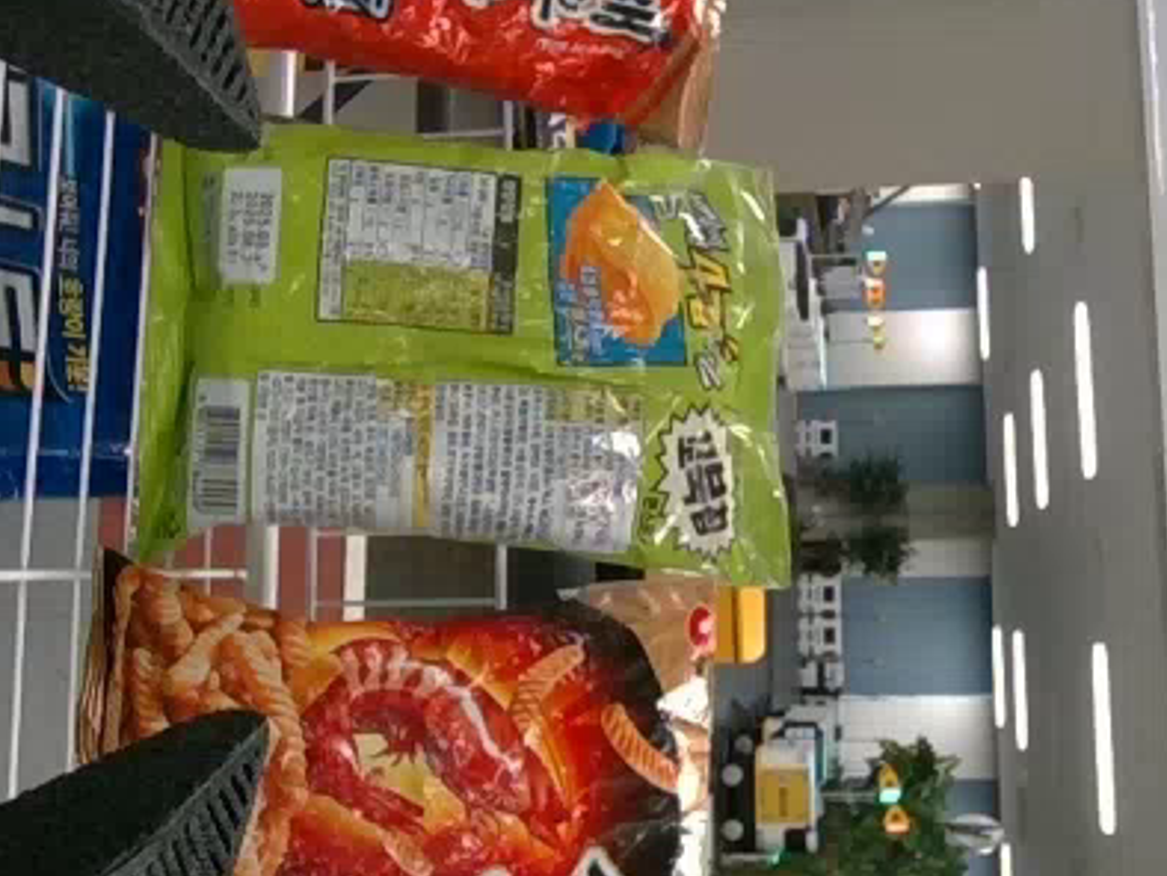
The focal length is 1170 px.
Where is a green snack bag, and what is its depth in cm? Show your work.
Location: (407, 335)
Edges: (147, 338), (774, 365)
Size in the image = √((774 − 147)² + (365 − 338)²) = 628 px
True size ≈ 21.8 cm
Distance = focal length × true size / size in the image = 1170 × 21.8 / 628 = 40.6 cm
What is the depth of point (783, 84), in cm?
196.8
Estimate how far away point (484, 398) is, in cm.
39.2
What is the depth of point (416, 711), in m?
0.36
